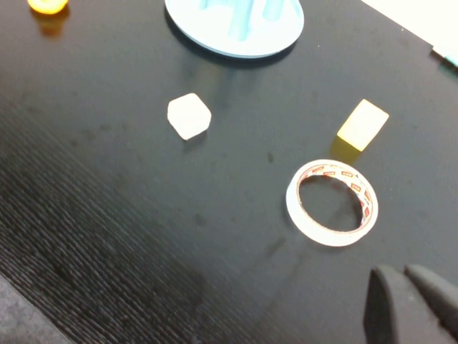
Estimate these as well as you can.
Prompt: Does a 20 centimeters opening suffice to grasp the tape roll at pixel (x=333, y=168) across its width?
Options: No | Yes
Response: Yes

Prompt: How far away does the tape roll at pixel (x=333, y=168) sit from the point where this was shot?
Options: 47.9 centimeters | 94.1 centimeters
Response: 47.9 centimeters

